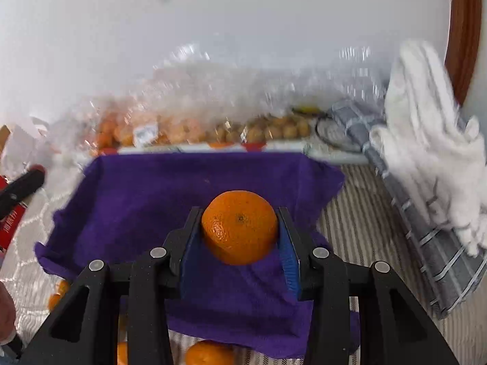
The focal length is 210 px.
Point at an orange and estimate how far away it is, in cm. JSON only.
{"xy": [239, 227], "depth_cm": 9.6}
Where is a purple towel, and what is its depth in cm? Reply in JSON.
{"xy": [166, 193], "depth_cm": 27.1}
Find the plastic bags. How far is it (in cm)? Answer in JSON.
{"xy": [235, 96], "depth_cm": 30.9}
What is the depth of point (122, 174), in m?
0.294
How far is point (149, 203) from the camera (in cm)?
26.1
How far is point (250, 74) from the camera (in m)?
0.295
